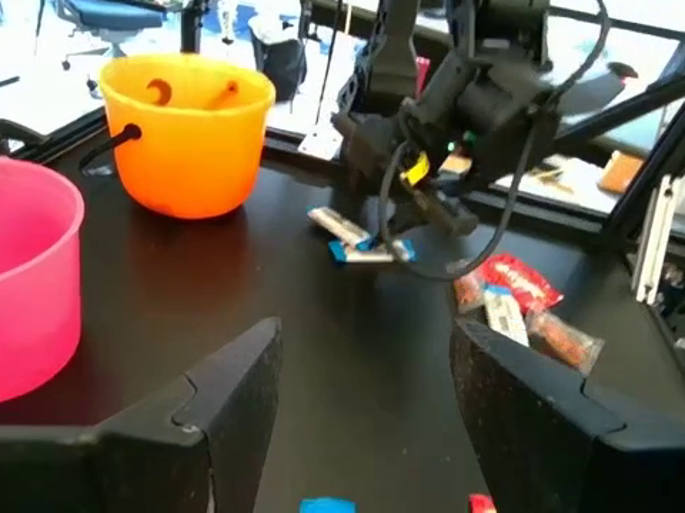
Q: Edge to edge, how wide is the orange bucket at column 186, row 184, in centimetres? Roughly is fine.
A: 15 cm
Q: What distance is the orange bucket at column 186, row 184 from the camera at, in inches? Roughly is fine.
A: 18 in
